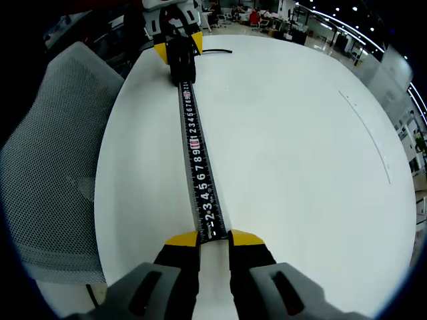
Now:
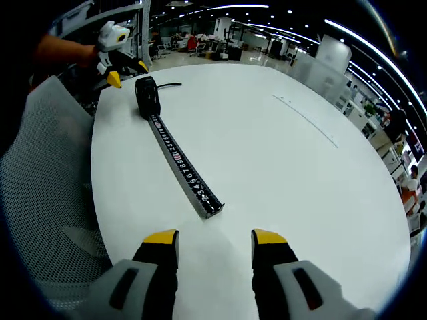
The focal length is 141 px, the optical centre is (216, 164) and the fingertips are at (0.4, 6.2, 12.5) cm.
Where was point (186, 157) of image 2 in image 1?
[205, 146]
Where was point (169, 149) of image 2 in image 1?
[188, 130]
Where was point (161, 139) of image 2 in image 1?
[183, 115]
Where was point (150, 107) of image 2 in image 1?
[182, 71]
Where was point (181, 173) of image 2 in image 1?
[190, 161]
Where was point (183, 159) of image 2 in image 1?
[201, 148]
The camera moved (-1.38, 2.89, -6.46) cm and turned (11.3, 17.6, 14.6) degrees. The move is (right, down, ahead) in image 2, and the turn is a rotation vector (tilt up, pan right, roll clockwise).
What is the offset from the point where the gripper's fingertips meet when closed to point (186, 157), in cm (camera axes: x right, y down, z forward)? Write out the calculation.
Same point in image 1: (205, 146)
Lens distortion: small
With the camera's turn undone = (205, 146) rotated by (-11.3, -17.6, -14.6) degrees = (158, 183)
Parallax in x = 158 - 186 = -28 px
Pixels from centre = 158 - 216 = -58 px
Depth = (focal length × move right - pixels from centre × move ahead) / parallax = (141 × (-1.38) - (-58) × (-6.46)) / (-28) = (-194.58 - 374.68) / (-28) = -569.26 / (-28) = 20.3 cm
Right of the camera = (x - centre x) × depth / focal length = (186 - 216) × 20.3 / 141 = -4.3 cm
Down from the camera = (y - centre y) × depth / focal length = (157 - 164) × 20.3 / 141 = -1.0 cm
Offset = (right, down, depth) - fingertips = (-4.3, -1.0, 20.3) - (0.4, 6.2, 12.5) = (-4.7, -7.2, 7.8) cm
Would closing now pinch that exact spot? no
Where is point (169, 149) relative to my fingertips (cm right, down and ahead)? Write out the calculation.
Same point in image 1: (188, 130)
Lens distortion: small
With the camera's turn undone = (188, 130) rotated by (-11.3, -17.6, -14.6) degrees = (135, 171)
Parallax in x = 135 - 169 = -34 px
Pixels from centre = 135 - 216 = -81 px
Depth = (focal length × move right - pixels from centre × move ahead) / parallax = (141 × (-1.38) - (-81) × (-6.46)) / (-34) = (-194.58 - 523.26) / (-34) = -717.84 / (-34) = 21.1 cm
Right of the camera ≈ -7.4 cm
Down from the camera ≈ -2.4 cm
Offset = (right, down, depth) - fingertips = (-7.4, -2.4, 21.1) - (0.4, 6.2, 12.5) = (-7.8, -8.6, 8.6) cm
Would closing now pinch that exact spot? no
